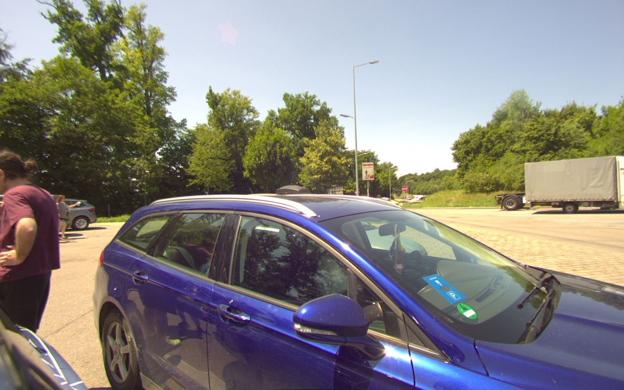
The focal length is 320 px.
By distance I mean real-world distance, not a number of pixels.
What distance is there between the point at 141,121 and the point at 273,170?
45.1 feet

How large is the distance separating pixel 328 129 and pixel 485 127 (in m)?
35.8

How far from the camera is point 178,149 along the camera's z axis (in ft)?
127

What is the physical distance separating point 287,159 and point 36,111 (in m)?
21.7

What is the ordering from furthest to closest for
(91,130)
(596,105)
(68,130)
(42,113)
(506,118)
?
(506,118)
(596,105)
(91,130)
(42,113)
(68,130)

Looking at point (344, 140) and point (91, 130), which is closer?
point (344, 140)

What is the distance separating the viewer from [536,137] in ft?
121

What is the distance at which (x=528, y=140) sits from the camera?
37699mm

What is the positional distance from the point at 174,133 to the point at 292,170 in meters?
16.0

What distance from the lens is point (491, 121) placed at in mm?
58952

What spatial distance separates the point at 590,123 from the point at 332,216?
49.9 m

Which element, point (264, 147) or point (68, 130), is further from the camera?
point (264, 147)

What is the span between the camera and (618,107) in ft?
119

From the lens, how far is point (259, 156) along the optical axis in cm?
3529

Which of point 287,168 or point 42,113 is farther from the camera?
point 287,168

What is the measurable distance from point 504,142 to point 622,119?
1591 cm

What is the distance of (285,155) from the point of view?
34794 millimetres

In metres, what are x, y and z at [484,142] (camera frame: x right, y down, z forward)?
(24.48, -6.95, 44.70)

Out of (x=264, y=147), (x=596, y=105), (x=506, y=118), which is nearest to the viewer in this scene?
(x=264, y=147)

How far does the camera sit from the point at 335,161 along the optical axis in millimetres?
23535

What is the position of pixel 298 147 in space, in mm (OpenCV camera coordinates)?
(-1846, -9496, 68499)

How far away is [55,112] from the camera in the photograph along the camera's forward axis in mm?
26290

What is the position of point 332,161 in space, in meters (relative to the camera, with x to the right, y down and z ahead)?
(1.85, -2.34, 23.95)
